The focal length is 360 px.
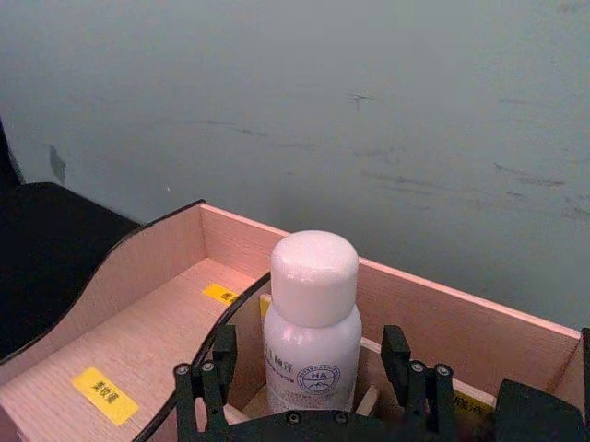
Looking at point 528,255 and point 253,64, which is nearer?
point 528,255

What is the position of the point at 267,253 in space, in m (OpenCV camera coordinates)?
(-0.019, 0.025, 0.281)

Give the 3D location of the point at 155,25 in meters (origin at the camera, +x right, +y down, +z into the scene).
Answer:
(-0.144, -0.205, 0.376)

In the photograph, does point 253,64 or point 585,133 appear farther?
point 253,64

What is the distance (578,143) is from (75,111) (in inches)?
24.45

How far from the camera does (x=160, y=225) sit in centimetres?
28.1

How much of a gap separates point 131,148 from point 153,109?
0.092 m

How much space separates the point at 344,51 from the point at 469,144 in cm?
11.3

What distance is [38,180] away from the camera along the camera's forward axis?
0.772m

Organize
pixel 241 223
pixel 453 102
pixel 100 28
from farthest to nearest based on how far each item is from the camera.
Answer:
pixel 100 28 → pixel 241 223 → pixel 453 102

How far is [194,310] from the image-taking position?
0.889ft

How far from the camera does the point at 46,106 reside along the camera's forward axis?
1.983 feet

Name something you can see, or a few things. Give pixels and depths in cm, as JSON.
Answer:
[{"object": "bottle", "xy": [311, 322], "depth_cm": 14.2}]

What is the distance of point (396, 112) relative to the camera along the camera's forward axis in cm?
26.6

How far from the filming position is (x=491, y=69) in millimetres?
220

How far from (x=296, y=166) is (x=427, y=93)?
0.134 metres

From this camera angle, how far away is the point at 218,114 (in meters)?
0.375

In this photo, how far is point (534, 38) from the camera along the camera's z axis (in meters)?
0.203
